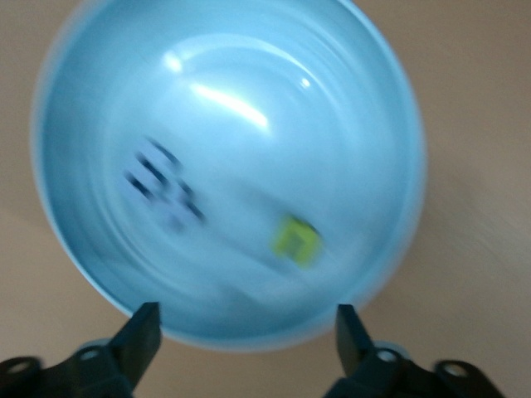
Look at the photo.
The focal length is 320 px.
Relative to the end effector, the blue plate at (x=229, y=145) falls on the left.
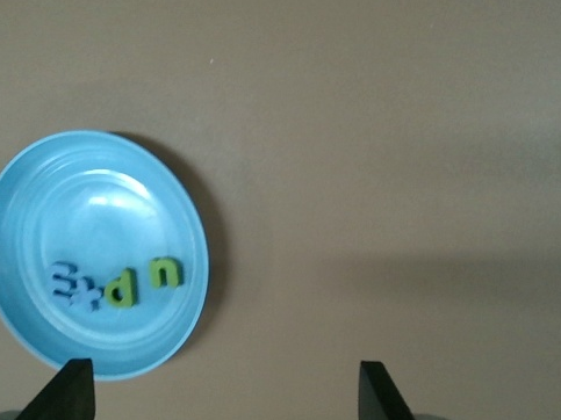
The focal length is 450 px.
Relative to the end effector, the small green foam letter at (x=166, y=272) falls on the left.
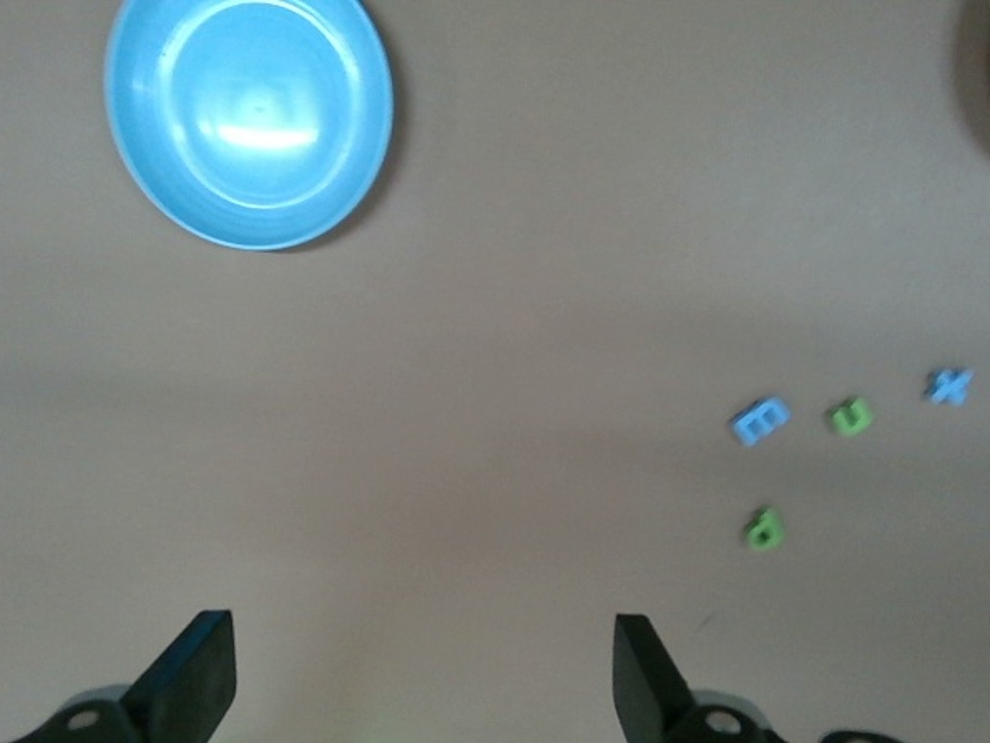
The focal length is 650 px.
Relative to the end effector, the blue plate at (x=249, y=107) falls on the left.
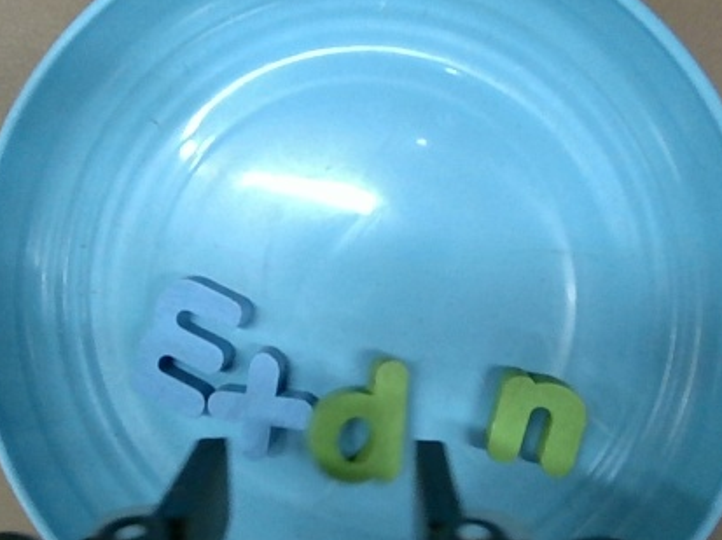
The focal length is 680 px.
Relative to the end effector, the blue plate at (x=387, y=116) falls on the right.
